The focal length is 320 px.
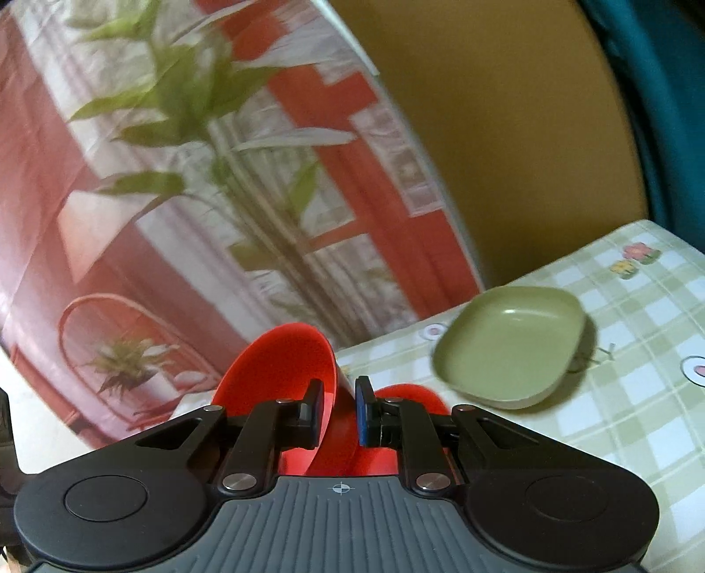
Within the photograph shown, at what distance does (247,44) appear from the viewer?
292mm

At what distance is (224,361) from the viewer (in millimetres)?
616

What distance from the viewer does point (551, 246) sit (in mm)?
401

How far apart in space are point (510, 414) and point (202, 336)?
519mm

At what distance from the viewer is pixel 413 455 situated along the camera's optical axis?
66 mm

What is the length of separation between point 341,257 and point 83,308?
539 millimetres

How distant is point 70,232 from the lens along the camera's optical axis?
0.435m

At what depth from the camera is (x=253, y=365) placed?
204 mm

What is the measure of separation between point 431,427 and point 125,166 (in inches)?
20.17

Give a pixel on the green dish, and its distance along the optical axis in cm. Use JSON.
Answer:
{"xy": [511, 344], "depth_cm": 30.5}

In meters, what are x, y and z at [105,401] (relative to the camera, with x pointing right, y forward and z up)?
(-0.627, 0.702, -0.253)

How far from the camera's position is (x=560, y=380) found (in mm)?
213

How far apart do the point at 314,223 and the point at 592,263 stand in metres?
0.367

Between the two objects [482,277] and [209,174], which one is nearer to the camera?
[209,174]

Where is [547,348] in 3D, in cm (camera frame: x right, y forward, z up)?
(20.3, 27.0, -3.9)

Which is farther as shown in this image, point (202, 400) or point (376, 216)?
point (202, 400)

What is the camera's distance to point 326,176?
0.385 meters

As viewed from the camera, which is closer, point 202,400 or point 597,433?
point 597,433
